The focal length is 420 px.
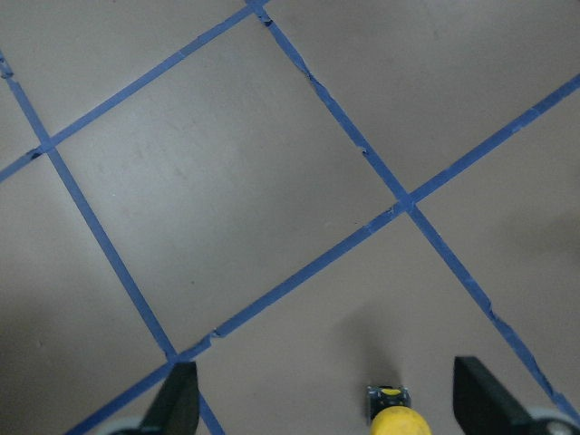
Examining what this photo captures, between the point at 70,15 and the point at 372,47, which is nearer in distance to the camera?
the point at 372,47

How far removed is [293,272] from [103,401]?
0.22 m

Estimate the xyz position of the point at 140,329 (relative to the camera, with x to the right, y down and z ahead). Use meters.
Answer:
(-0.145, 0.107, 0.402)

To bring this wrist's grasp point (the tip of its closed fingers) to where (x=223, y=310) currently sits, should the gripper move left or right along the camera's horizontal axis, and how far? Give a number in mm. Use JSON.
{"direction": "left", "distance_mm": 75}

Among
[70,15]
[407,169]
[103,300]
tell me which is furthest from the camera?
[70,15]

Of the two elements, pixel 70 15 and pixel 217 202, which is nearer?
pixel 217 202

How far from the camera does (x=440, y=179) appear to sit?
373 millimetres

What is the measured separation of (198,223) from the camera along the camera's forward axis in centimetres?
40.1

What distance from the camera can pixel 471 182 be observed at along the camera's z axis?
14.53 inches

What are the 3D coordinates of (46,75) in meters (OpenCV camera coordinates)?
(-0.254, -0.147, 0.435)

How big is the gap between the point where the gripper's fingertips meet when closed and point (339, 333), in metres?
0.22

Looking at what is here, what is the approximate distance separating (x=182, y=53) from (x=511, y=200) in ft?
1.10

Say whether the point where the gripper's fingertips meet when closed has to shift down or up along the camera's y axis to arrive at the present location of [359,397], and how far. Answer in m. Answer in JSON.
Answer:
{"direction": "down", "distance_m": 0.100}

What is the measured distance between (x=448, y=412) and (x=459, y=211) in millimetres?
173

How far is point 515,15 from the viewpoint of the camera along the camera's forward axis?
374 millimetres

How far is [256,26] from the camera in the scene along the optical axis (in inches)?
16.03

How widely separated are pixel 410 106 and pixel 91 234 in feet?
1.08

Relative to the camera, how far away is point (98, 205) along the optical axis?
41.7 cm

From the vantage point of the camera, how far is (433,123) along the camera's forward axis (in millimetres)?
377

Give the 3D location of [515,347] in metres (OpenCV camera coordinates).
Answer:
(0.188, 0.110, 0.355)

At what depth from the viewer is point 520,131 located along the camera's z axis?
14.41 inches

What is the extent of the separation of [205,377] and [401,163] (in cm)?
26.6

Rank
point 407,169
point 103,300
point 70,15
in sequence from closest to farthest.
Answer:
point 407,169 < point 103,300 < point 70,15

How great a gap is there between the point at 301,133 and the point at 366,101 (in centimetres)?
6.6

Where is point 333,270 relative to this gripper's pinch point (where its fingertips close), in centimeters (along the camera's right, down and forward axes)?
(2.5, -1.0, 22.1)

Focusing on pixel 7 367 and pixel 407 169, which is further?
pixel 7 367

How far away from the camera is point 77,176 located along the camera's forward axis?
42.2 centimetres
